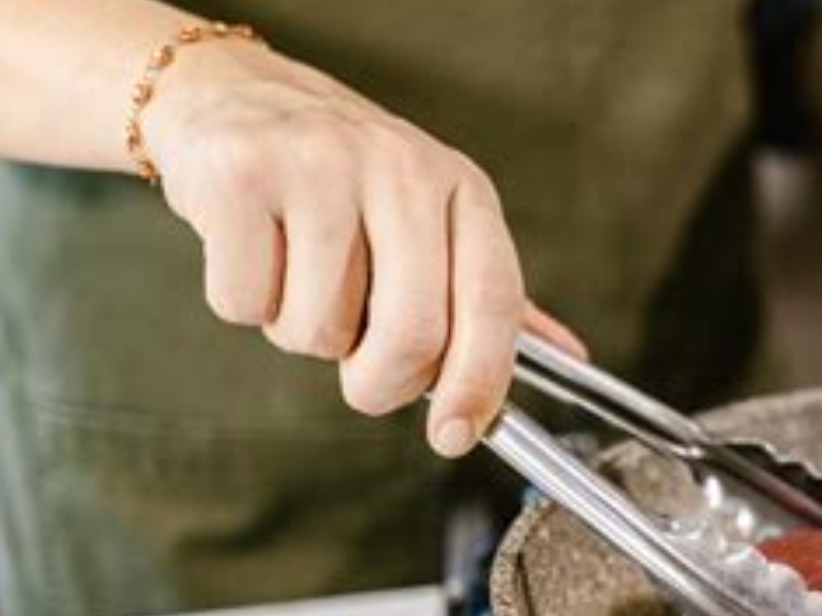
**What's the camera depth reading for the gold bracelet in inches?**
Roughly 32 inches

